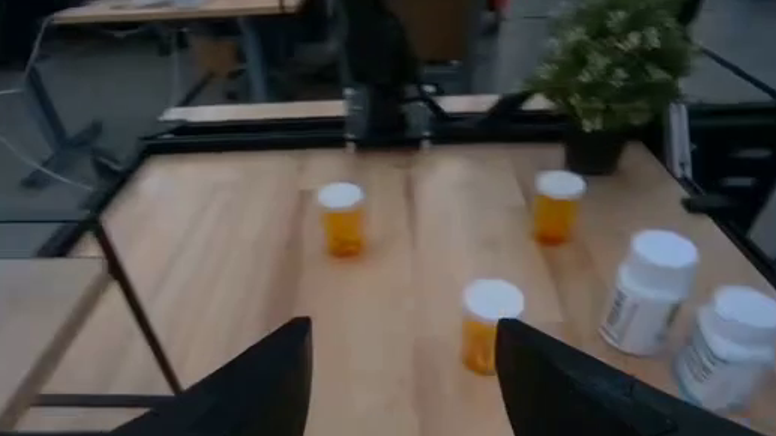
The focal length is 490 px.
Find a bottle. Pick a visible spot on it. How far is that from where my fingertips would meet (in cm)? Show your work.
Where the fingertips would meet: pixel (414, 344), depth: about 11.0 cm
Bottle: pixel (658, 269), depth: about 34.8 cm
Forward = object depth - fingertip depth = 34.8 - 11.0 = 23.8 cm
Right of the fingertips: about 19.8 cm
Down from the fingertips: about -1.2 cm
Total distance = sqrt(forward^2 + right^2 + down^2) = sqrt(23.8^2 + 19.8^2 + (-1.2)^2) = 31.0 cm
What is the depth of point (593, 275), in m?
0.476
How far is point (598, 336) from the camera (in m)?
0.418
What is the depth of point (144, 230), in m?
0.582
